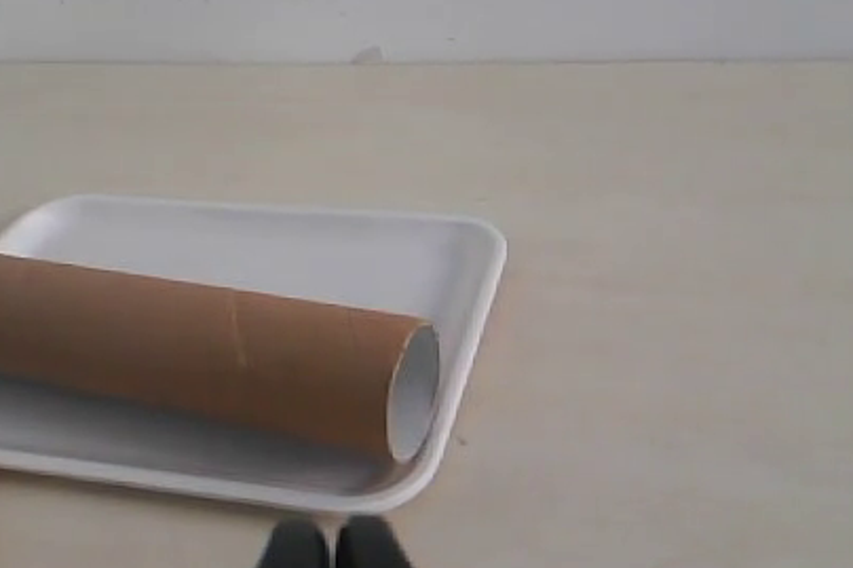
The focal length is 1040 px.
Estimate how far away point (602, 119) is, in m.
0.601
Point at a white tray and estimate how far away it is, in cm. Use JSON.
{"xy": [423, 264], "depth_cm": 49.3}
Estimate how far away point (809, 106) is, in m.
0.580
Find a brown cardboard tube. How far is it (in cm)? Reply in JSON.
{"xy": [330, 374], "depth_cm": 35.6}
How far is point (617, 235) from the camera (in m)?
0.499
